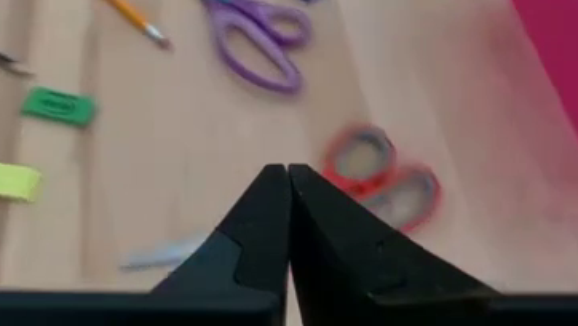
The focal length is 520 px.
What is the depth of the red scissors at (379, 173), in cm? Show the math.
Physical size: about 7.3 cm
Endpoints: (334, 139), (431, 212)
Size in pixels = sqrt((431 - 334)^2 + (212 - 139)^2) = 121 px
Depth = focal length * physical size / size in pixels = 520 * 7.3 / 121 = 31.4 cm
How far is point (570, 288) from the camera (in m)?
0.294
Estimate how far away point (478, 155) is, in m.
0.339
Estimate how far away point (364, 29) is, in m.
0.395
